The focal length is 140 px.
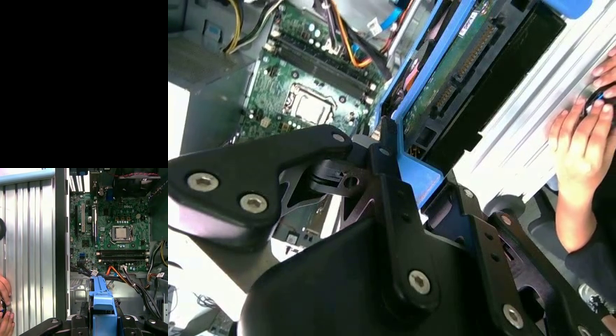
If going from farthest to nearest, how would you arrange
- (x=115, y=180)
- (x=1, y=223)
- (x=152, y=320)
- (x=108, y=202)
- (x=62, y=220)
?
(x=1, y=223)
(x=108, y=202)
(x=115, y=180)
(x=62, y=220)
(x=152, y=320)

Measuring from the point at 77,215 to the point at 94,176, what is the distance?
0.12 meters

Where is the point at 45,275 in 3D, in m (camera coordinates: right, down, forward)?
(-0.123, 0.073, 0.448)

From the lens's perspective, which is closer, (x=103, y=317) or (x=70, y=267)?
(x=103, y=317)

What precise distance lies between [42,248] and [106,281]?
0.23 m

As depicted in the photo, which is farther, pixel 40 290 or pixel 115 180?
pixel 40 290

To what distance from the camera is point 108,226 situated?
1.390ft

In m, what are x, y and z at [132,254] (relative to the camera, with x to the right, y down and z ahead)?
(0.146, 0.009, 0.413)

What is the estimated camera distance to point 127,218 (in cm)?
41.4

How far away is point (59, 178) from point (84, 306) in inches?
9.76

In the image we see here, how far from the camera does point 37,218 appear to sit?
45.5 cm

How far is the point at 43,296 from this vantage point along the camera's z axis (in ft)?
1.46

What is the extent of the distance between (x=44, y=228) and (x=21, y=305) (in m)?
0.26

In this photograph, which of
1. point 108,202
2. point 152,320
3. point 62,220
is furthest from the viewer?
point 108,202

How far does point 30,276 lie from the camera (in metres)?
0.45

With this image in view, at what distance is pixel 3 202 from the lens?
1.516ft

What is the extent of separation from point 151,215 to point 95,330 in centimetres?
40.7

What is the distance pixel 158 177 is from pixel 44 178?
0.32 meters

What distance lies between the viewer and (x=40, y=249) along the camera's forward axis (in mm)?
452

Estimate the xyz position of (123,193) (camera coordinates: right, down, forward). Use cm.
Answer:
(10.2, -15.4, 35.5)

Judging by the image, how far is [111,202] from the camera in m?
0.43

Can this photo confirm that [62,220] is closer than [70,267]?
Yes

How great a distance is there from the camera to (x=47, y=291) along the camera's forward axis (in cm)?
44.5
